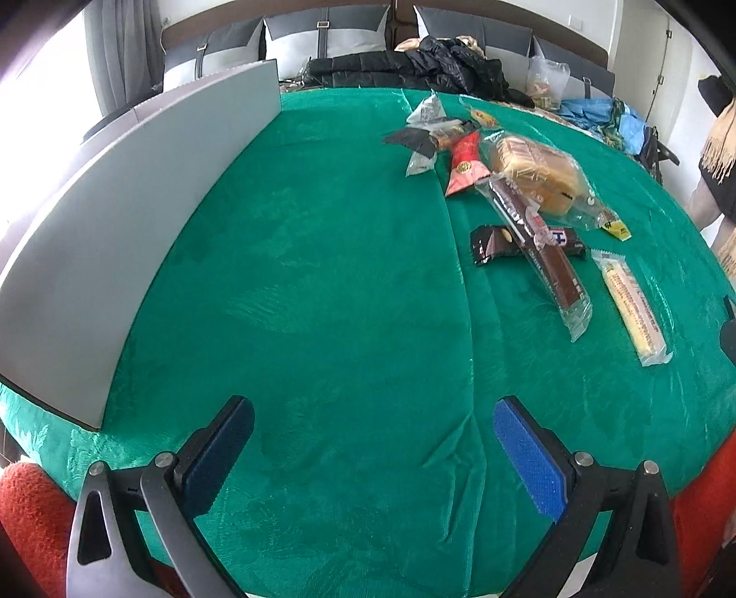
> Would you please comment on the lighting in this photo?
The scene is brightly lit, with an overexposed area at the upper left.
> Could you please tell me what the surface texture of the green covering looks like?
Slightly shiny, with creases and wrinkles
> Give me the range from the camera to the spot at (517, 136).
I'd estimate 20.8 cm.
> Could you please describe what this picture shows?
A two-fingered gripper faces a green-covered surface with several packaged snacks on the right, a long pale box on the left, and cushions and a dark garment in the background.
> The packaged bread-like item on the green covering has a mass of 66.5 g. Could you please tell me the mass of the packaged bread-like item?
66.5 g
